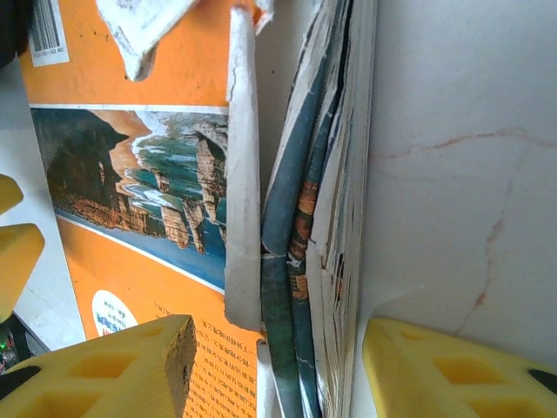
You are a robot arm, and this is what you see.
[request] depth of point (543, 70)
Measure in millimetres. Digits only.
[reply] 54
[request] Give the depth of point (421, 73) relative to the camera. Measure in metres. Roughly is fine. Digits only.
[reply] 0.06
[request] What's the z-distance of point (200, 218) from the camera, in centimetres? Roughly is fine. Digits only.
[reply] 10
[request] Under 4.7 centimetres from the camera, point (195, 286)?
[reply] No
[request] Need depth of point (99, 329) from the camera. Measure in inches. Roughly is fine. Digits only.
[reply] 7
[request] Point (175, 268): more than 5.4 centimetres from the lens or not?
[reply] Yes
